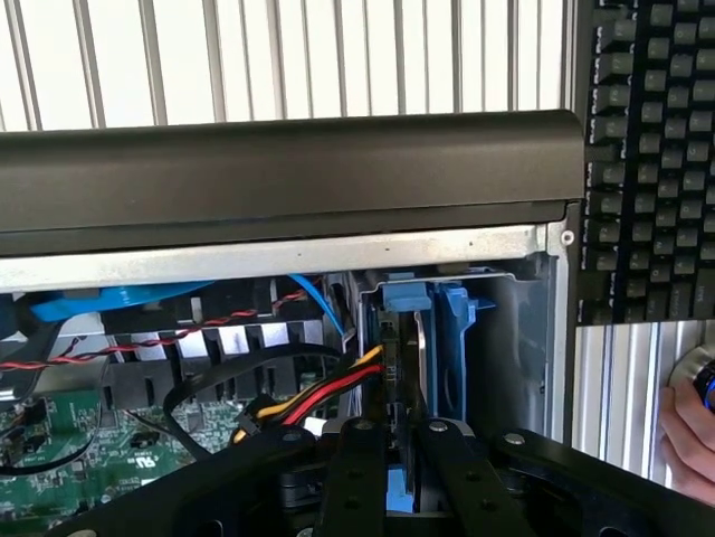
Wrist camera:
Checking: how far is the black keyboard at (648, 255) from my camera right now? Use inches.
11.7 inches.
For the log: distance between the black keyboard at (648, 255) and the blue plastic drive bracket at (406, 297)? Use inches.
9.0 inches.
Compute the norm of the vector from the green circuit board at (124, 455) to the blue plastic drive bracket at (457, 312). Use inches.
10.4 inches.
